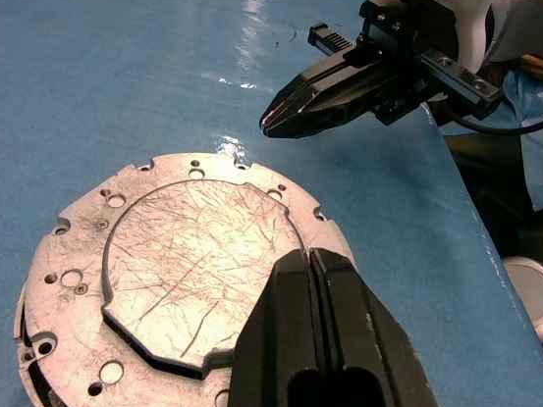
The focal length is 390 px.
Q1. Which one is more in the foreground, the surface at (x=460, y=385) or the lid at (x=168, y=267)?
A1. the lid at (x=168, y=267)

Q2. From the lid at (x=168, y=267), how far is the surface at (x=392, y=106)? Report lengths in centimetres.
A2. 15.4 centimetres

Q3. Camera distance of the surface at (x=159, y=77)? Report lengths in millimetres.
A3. 274 millimetres

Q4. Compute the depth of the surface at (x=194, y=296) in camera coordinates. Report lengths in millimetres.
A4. 94 millimetres

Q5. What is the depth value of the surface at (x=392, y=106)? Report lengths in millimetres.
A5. 204 millimetres

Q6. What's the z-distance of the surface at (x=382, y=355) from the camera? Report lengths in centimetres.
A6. 6.3 centimetres

